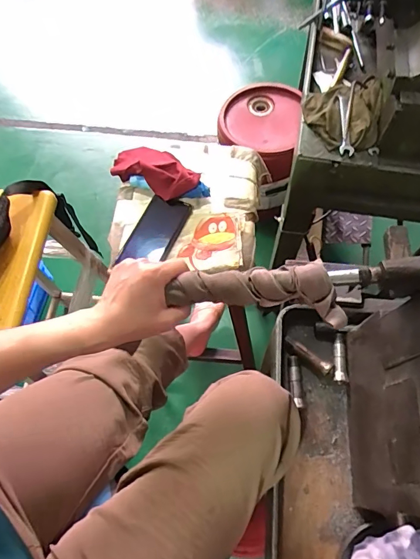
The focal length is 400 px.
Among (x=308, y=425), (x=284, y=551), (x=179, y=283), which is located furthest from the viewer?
(x=308, y=425)

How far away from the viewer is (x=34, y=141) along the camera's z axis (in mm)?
1698

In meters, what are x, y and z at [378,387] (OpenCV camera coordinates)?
(0.200, 0.128, 0.480)

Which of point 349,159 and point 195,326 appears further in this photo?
point 195,326

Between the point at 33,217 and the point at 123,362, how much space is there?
1.020 feet

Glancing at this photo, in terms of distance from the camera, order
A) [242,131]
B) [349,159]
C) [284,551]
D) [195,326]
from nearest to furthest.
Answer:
[284,551]
[349,159]
[195,326]
[242,131]

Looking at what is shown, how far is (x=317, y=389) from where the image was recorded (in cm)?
58.8

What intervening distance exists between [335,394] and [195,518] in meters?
0.28

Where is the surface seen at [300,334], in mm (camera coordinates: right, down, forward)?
(141, 85, 627)

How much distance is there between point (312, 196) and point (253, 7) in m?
1.67

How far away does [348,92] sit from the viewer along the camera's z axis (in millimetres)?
753

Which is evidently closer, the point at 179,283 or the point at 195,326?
the point at 179,283

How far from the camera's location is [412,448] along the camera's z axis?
0.40m

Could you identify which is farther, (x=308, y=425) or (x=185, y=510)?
(x=308, y=425)

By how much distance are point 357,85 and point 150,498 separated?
765mm

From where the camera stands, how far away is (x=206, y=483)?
1.294 ft

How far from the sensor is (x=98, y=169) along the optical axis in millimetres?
1678

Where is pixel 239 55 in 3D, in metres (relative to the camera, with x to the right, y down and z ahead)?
(0.143, -1.100, 1.983)

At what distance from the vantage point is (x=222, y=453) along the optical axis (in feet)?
1.34

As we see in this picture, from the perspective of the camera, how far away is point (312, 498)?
52.2 cm

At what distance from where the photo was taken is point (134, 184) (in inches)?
29.75

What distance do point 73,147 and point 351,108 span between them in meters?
1.33

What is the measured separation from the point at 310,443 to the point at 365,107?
1.922ft
